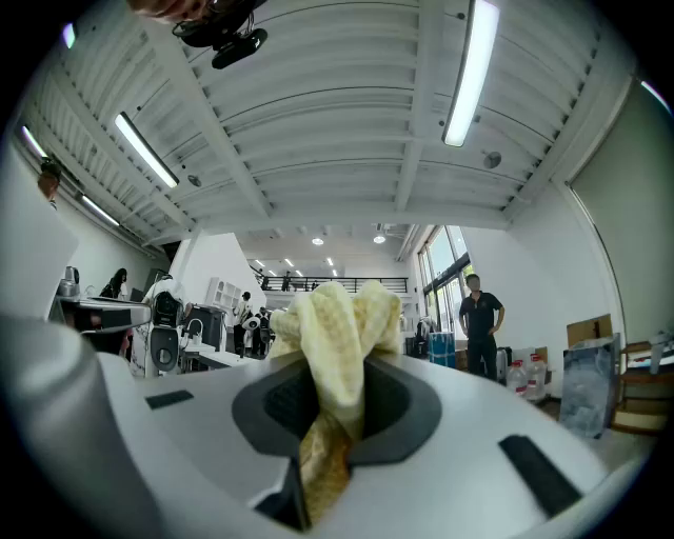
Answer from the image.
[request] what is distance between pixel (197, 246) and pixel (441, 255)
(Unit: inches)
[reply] 262.4 inches
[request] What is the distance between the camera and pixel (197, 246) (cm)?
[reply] 238.2 centimetres
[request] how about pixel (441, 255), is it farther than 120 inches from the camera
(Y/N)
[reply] Y
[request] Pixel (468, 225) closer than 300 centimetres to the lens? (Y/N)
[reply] Y
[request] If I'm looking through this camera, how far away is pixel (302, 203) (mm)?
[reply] 2241 millimetres
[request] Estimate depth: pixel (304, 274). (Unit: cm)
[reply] 797.7 centimetres
